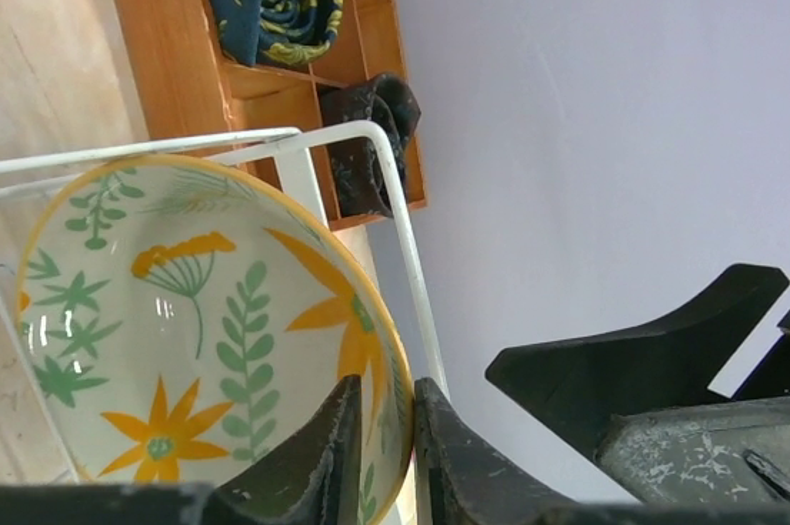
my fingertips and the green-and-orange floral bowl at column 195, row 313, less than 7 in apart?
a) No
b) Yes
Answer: b
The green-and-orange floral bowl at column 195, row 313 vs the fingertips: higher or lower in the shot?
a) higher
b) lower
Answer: a
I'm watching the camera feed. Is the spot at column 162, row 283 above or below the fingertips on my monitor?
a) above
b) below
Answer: a
